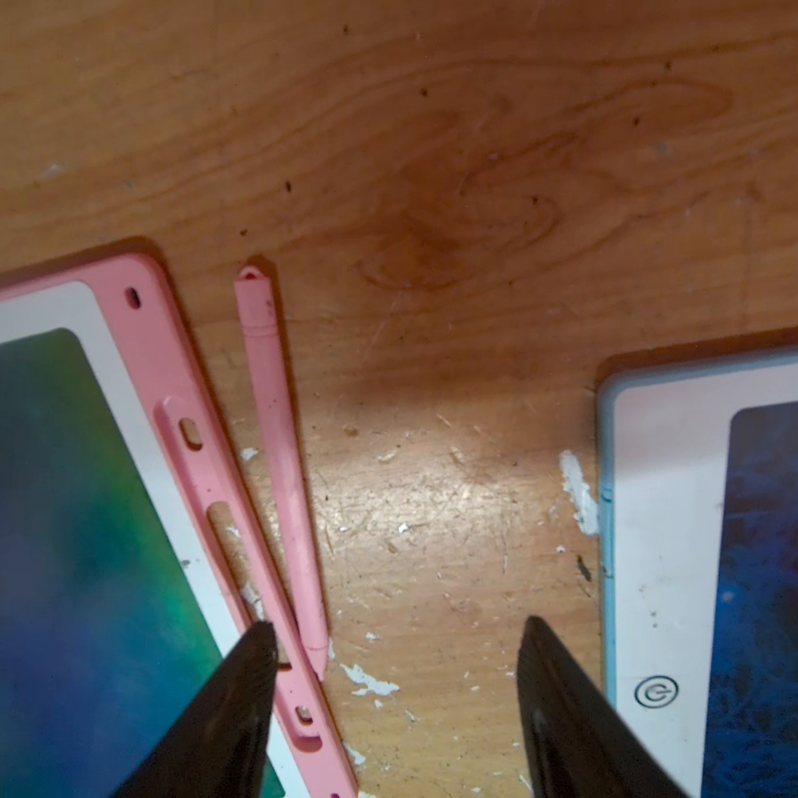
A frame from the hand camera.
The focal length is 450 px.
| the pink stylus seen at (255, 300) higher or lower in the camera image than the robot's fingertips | higher |
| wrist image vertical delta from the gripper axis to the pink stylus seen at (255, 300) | up 6 cm |
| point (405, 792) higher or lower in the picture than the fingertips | lower |
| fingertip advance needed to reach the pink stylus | 4 cm |
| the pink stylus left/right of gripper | left |
